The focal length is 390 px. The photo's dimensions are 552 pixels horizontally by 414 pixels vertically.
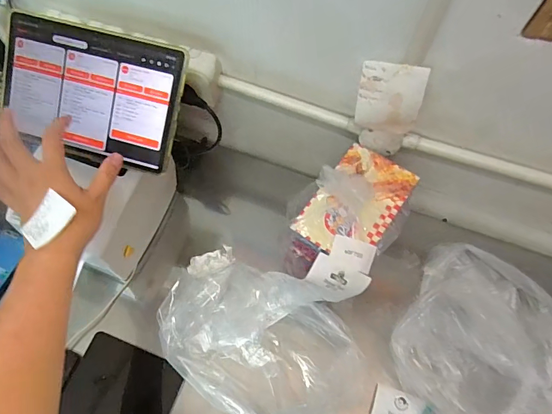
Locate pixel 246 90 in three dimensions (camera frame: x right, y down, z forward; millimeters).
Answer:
(-49, -187, 634)

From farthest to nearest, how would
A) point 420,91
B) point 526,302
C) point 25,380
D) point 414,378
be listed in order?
point 526,302 > point 414,378 > point 420,91 > point 25,380

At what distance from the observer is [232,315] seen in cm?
58.7

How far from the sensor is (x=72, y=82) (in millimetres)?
517

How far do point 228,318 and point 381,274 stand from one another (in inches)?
11.56

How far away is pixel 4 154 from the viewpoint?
425 millimetres

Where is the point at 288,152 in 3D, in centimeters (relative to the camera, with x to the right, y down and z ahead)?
(2.3, -10.5, 76.8)

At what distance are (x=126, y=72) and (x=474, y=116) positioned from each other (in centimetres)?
46.1

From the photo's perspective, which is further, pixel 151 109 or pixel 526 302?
pixel 526 302

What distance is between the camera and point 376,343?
634mm

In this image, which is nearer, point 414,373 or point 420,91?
point 420,91

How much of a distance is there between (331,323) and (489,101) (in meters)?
0.366

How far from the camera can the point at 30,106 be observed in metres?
0.523

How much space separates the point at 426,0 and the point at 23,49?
50.6cm

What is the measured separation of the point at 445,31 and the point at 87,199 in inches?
17.47

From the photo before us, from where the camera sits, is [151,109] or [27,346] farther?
[151,109]

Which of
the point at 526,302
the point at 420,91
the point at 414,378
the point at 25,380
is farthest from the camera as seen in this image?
the point at 526,302

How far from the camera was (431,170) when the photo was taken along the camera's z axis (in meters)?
0.650

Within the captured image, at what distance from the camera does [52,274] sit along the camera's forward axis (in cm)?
38.1

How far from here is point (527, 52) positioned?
0.451 meters

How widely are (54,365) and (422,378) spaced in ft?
1.671

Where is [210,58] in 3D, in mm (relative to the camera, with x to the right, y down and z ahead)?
(-101, -227, 600)

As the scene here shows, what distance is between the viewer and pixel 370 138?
595 millimetres
